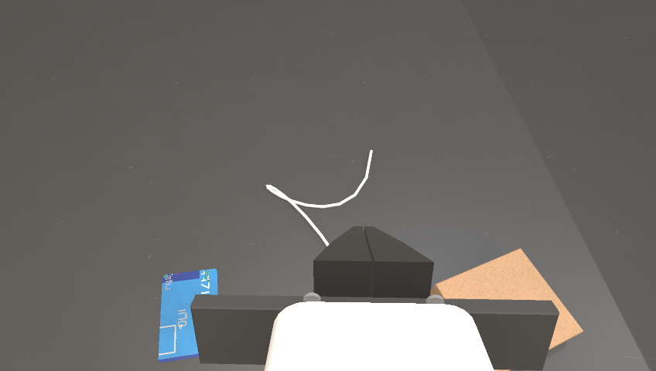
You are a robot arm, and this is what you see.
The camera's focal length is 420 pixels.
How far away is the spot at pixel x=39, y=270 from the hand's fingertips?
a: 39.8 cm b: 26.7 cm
a: 39.8 cm
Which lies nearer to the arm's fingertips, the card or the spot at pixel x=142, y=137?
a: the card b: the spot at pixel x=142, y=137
a: the card
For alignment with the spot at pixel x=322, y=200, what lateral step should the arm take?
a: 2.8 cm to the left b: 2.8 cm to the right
a: 2.8 cm to the left
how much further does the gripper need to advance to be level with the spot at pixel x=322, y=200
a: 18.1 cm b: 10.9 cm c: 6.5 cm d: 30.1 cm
d: 30.1 cm
